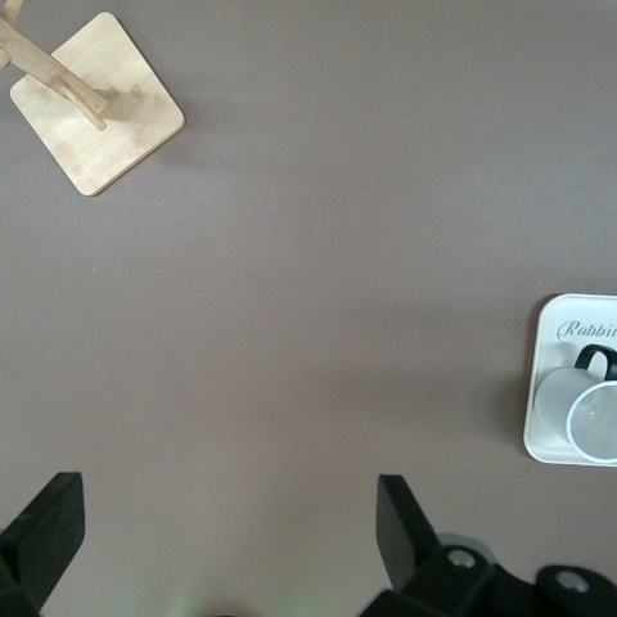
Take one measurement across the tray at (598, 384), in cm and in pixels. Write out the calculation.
Actual size ~ 20.7 cm
Opposite edges: (595, 464), (602, 296)
Size in pixels = sqrt((602 - 595)**2 + (464 - 296)**2) = 168 px
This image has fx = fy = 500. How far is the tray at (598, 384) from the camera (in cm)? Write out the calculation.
Distance = focal length * actual size / size in pixels = 500 * 20.7 / 168 = 61.6 cm
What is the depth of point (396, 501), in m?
0.13
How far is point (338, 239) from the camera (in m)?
0.62
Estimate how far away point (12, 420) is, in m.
0.68
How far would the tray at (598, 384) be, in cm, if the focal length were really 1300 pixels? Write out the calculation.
Distance = focal length * actual size / size in pixels = 1300 * 20.7 / 168 = 160.2 cm
